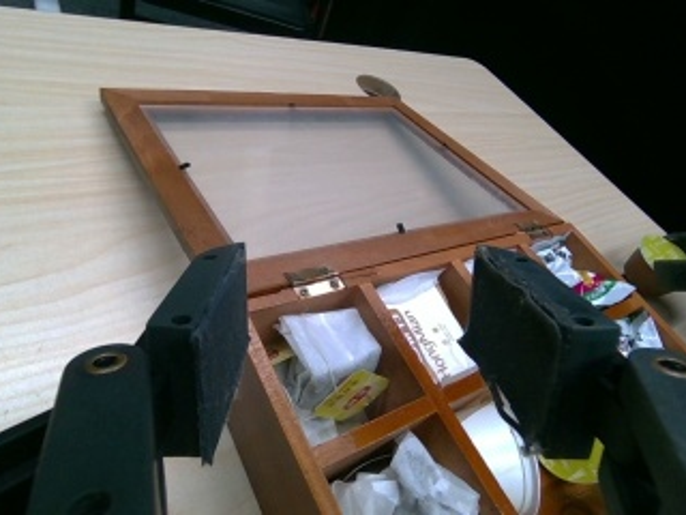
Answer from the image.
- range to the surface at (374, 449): 0.172 m
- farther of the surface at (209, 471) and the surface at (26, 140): The surface at (26, 140)
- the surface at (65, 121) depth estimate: 0.273 m
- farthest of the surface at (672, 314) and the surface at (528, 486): The surface at (672, 314)
